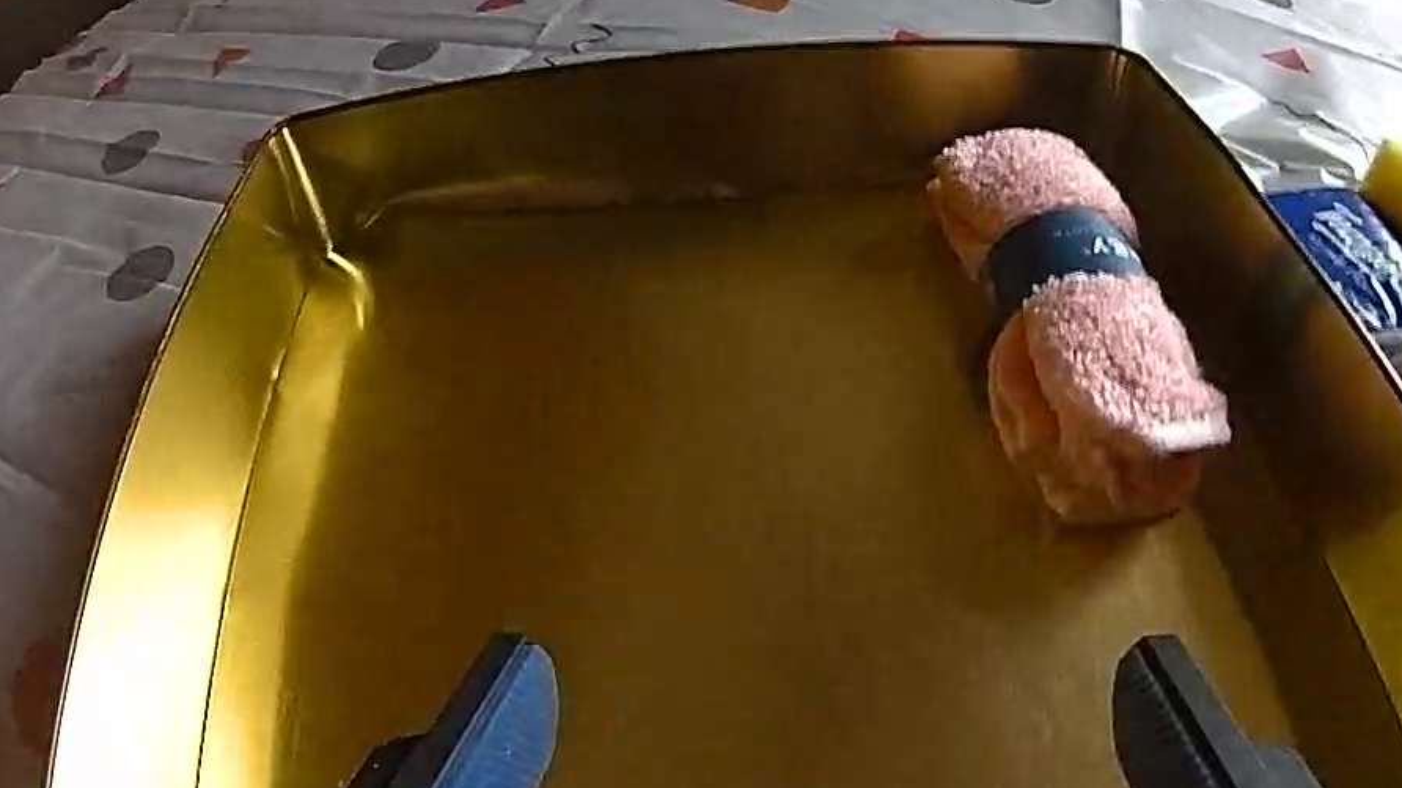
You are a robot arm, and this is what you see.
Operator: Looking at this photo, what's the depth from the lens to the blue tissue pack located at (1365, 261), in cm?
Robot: The depth is 26.5 centimeters.
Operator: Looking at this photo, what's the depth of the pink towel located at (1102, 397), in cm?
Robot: The depth is 20.5 centimeters.
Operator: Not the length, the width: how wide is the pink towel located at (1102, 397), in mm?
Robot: It's about 46 millimeters across.
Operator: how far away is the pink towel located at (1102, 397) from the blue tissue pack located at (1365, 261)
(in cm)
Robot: Somewhere around 12.8 centimeters.
